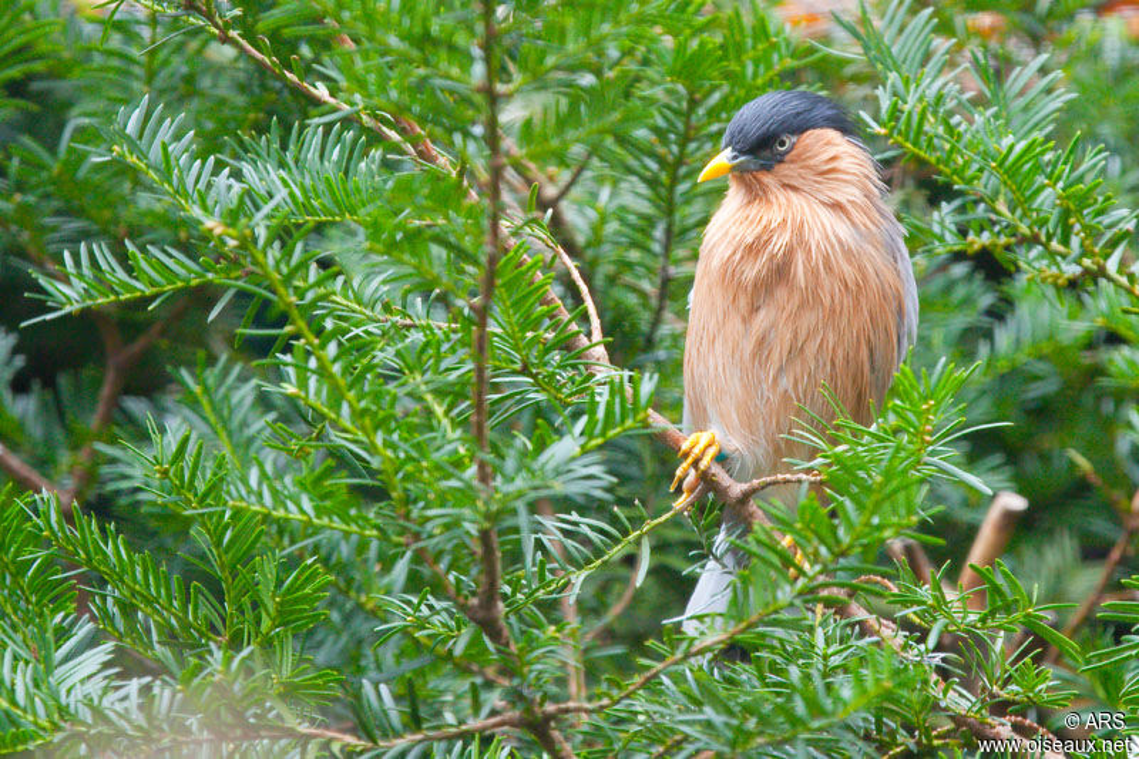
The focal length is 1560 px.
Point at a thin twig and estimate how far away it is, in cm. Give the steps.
Location: (662, 435)
Edge pixels: (221, 22), (1018, 741)
Size in the image = √((1018 − 221)² + (741 − 22)²) = 1073 px
Real size ≈ 31.0 cm
Depth = focal length × real size ÷ size in the image = 1560 × 31.0 ÷ 1073 = 45.1 cm
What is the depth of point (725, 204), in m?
0.644
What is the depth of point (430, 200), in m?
0.349
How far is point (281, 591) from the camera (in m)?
0.412
